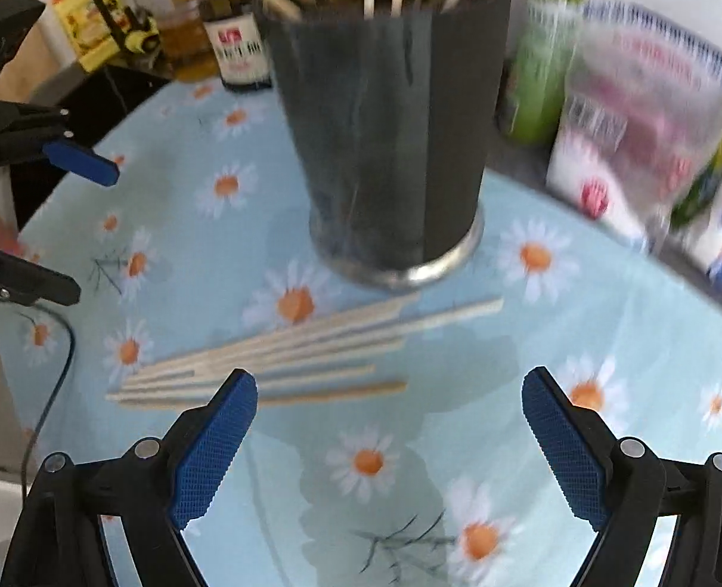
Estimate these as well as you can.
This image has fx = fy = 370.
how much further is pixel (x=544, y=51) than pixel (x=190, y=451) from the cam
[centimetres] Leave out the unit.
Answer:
11.6
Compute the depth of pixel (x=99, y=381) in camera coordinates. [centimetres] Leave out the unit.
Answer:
23.0
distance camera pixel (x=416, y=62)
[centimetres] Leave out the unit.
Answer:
9.8
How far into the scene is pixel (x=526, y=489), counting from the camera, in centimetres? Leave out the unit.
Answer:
16.9
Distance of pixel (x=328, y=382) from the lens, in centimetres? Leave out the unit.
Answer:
21.2
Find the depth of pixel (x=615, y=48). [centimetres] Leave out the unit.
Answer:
14.4
